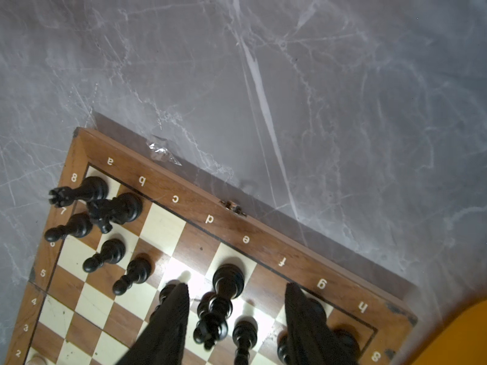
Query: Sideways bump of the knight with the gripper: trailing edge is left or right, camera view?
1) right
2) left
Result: 1
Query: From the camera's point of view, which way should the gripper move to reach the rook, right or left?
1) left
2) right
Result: 1
